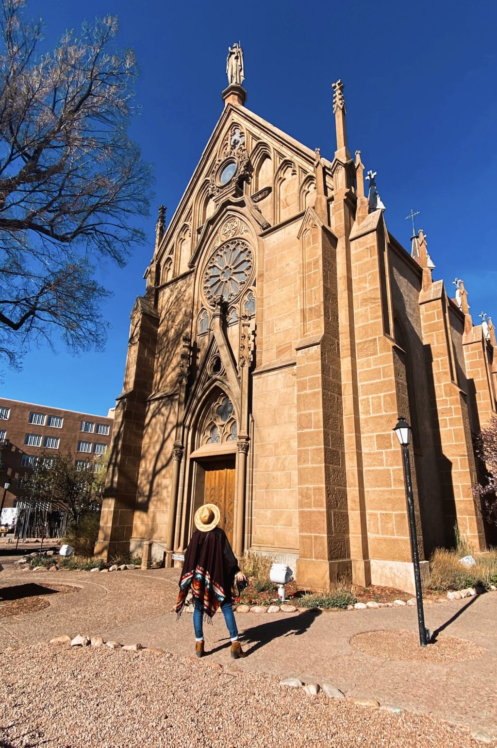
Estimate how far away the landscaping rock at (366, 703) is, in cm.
361.5
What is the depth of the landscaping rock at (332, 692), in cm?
380.9
